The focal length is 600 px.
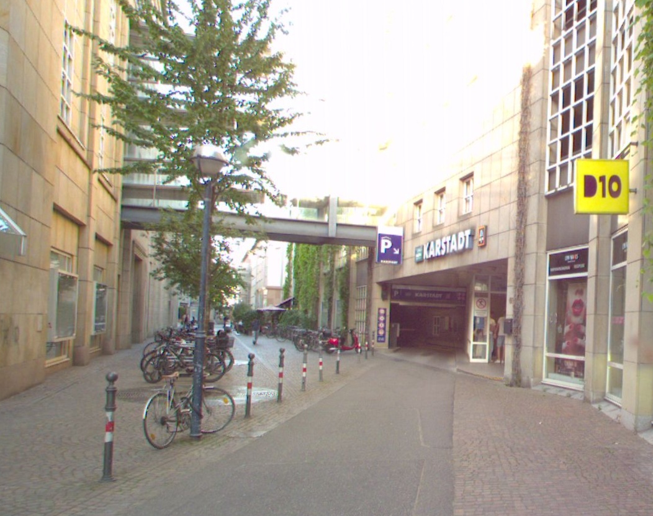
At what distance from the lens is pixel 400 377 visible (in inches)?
655

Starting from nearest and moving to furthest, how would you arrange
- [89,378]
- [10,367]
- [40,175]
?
1. [10,367]
2. [40,175]
3. [89,378]

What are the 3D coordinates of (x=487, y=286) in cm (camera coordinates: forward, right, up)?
(2064, 562, -93)

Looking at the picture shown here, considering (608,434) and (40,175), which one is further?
(40,175)

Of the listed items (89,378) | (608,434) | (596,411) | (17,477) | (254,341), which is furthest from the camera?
(254,341)

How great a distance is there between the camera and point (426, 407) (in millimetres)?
10693

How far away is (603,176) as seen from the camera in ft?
27.8

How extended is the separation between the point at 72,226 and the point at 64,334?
285 cm

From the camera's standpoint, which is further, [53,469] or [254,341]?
[254,341]

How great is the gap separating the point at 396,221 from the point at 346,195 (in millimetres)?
2333

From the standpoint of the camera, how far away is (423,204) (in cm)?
2315

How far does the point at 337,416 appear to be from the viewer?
34.1 feet

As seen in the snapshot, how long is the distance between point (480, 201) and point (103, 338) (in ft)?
47.6

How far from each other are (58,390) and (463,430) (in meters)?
8.83

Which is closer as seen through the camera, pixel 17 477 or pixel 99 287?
pixel 17 477

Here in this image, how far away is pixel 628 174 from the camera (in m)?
8.38

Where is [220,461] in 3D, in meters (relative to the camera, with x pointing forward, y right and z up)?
(7.46, -1.14, -2.32)

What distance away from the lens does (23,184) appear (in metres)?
13.2

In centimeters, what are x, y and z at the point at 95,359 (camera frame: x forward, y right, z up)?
(2267, -705, -336)

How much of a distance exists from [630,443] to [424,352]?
22199mm

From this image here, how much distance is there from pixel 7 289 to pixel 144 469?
627 centimetres

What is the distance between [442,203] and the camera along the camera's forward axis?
2145cm

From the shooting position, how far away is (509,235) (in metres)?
15.3
